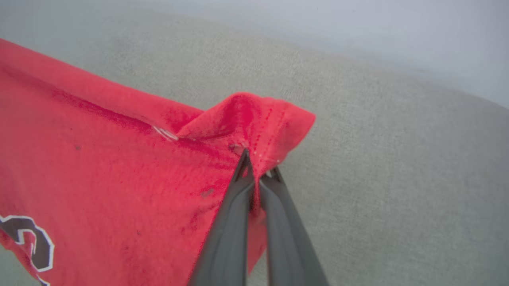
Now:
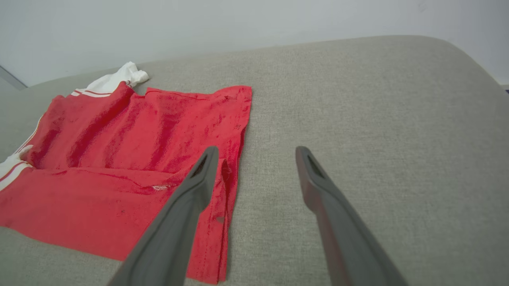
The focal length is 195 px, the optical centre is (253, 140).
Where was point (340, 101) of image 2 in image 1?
[407, 197]
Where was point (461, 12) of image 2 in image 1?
out of view
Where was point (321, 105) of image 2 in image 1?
[385, 196]
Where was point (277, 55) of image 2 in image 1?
[355, 84]
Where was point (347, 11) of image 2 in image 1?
[455, 37]
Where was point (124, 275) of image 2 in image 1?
on the gripper
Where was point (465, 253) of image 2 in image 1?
out of view
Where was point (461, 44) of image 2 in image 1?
out of view
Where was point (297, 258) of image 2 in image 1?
out of view
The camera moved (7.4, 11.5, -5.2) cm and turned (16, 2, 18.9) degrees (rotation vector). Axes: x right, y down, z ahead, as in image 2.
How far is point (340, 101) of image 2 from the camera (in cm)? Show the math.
Same point in image 1: (407, 197)
Lens distortion: small
With the camera's turn undone = (407, 197) rotated by (-16, -2, -18.9) degrees = (429, 200)
Disparity in y = 200 − 101 = 99 px
Pixels from centre = 200 − 140 = 60 px
Depth = (focal length × move down − pixels from centre × move ahead) ÷ disparity = (195 × 11.5 − 60 × (-5.2)) ÷ 99 = (2242.5 − (-312)) ÷ 99 = 2554.5 ÷ 99 = 25.8 cm
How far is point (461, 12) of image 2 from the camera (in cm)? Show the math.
Same point in image 1: out of view, so can't triangulate
Estimated depth ≈ 44.6 cm
